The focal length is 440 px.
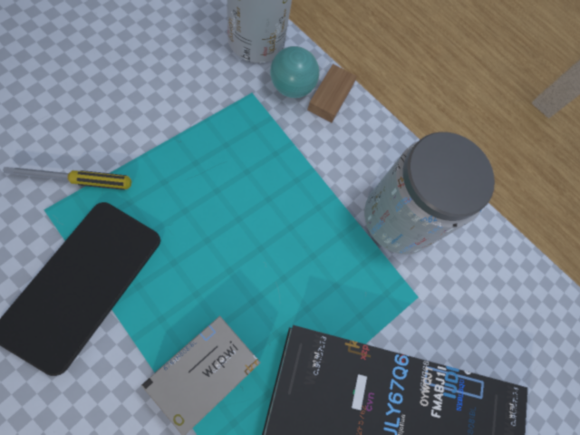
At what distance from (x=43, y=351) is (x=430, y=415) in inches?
13.92

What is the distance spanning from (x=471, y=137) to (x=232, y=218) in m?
1.38

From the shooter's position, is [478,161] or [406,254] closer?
[478,161]

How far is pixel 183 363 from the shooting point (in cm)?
38.9

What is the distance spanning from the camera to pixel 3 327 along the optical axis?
0.40 metres

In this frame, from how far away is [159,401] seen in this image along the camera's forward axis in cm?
37.7

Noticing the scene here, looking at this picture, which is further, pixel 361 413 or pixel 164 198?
pixel 164 198

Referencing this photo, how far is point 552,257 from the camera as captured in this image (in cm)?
147.3

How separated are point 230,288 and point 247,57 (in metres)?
0.27

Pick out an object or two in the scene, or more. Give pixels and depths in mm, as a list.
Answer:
- screwdriver (78, 178): 446 mm
- jar (430, 193): 361 mm
- box (200, 375): 387 mm
- ball (294, 72): 476 mm

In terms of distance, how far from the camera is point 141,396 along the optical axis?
406mm

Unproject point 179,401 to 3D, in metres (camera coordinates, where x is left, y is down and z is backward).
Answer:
(0.094, 0.158, -0.379)

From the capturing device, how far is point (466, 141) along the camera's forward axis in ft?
1.25

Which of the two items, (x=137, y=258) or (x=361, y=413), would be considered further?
(x=137, y=258)

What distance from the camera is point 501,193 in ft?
5.02

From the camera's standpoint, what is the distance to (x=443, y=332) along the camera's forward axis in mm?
458

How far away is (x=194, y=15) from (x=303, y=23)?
122.4 centimetres

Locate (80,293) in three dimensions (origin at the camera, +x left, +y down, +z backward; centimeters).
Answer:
(19.5, 7.1, -41.8)
